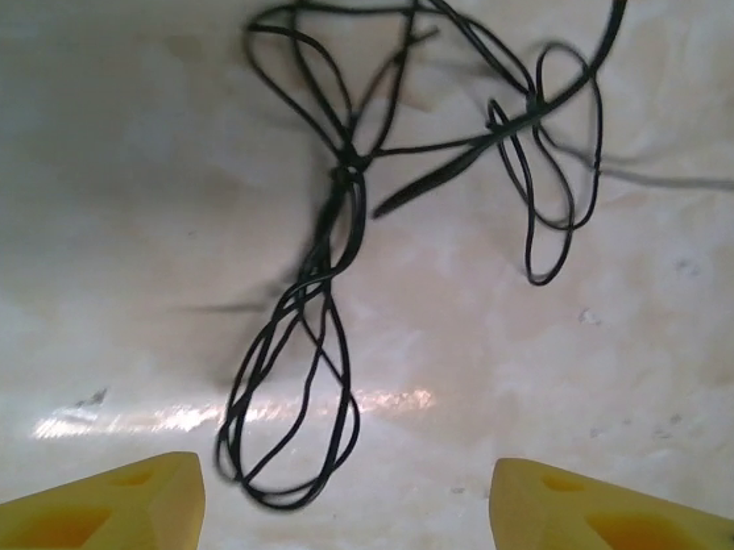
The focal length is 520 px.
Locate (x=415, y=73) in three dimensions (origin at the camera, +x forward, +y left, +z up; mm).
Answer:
(161, -15, 62)

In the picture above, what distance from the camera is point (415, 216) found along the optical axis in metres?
0.171

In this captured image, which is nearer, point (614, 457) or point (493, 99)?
point (493, 99)

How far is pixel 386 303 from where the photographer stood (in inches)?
6.84

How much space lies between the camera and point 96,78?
0.130 metres

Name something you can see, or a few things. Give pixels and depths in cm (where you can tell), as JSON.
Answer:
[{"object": "tabletop", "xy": [61, 236], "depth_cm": 13.4}, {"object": "black cable", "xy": [345, 170]}]

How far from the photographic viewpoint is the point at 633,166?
0.199 metres

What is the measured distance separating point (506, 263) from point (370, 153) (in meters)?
0.065

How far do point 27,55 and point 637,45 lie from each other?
0.192m

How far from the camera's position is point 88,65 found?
5.08 inches

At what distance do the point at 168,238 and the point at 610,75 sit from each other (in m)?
0.160

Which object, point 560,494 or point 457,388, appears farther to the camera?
point 457,388

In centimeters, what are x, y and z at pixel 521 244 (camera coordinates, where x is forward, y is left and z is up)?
(18.8, -5.5, 1.1)

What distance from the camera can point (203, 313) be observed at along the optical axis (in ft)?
0.499

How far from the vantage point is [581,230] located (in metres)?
0.197

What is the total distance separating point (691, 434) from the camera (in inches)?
9.66

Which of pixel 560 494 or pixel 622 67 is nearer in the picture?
pixel 560 494

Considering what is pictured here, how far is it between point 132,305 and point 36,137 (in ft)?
0.164
